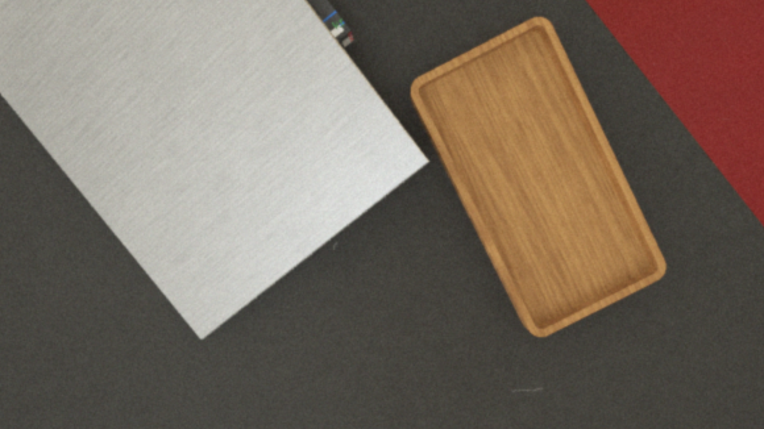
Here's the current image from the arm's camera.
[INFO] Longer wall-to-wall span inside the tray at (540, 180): 12.3 cm
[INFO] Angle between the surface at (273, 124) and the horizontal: 10 deg
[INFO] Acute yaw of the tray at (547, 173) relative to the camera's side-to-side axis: 63 deg
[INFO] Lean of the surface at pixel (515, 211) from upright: 90 deg
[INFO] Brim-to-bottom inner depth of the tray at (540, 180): 0.9 cm
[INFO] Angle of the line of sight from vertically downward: 3 deg
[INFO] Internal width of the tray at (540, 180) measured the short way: 6.2 cm
